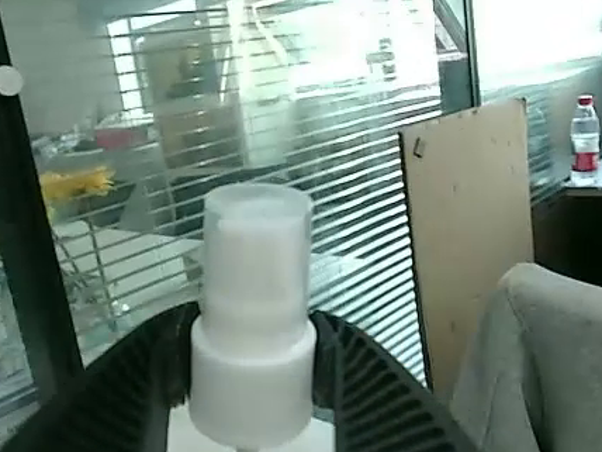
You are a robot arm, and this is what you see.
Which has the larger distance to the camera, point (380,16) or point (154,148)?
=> Looks like point (380,16).
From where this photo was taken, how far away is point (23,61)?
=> I'd say 701 mm.
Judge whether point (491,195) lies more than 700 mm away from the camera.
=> yes
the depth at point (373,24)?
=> 1164 mm.
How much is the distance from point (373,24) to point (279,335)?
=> Estimated: 1124 mm.
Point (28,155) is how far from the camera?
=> Roughly 706 mm.
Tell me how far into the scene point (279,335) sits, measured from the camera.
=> Somewhere near 117 mm.
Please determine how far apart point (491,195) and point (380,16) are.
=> 406 mm or so.
